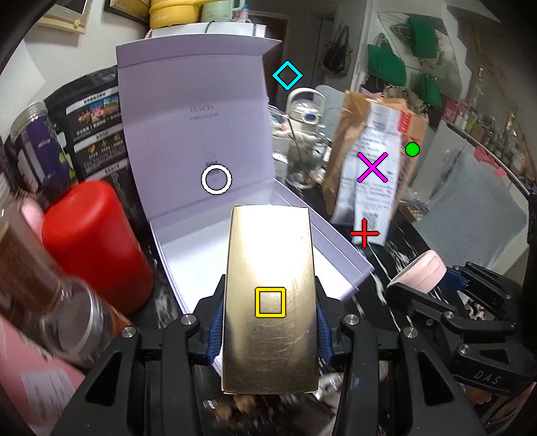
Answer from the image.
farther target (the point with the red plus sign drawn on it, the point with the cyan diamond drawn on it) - The point with the cyan diamond drawn on it
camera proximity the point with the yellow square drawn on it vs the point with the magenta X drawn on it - The point with the yellow square drawn on it
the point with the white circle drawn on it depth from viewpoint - 29.1 cm
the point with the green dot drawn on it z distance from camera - 28.2 cm
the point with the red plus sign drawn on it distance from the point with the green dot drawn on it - 18.1 cm
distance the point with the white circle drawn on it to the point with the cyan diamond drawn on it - 359.6 cm
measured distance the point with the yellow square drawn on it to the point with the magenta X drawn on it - 30.5 cm
